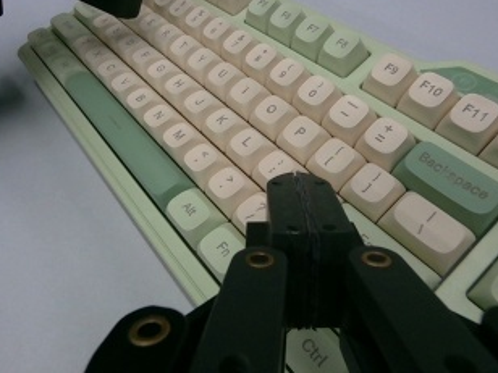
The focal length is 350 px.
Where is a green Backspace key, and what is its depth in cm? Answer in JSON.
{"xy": [450, 184], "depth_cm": 12.1}
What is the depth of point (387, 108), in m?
0.149
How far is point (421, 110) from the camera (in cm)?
14.0
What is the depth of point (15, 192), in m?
0.203
